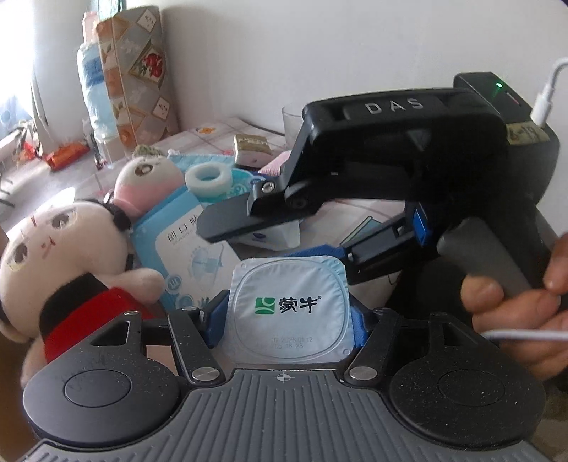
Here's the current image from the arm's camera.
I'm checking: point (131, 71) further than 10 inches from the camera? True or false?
true
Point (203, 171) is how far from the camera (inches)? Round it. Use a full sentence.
The image puts point (203, 171) at a depth of 10 inches.
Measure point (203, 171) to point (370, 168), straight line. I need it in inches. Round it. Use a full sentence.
A string stretched from point (203, 171) to point (370, 168) would measure 8 inches.
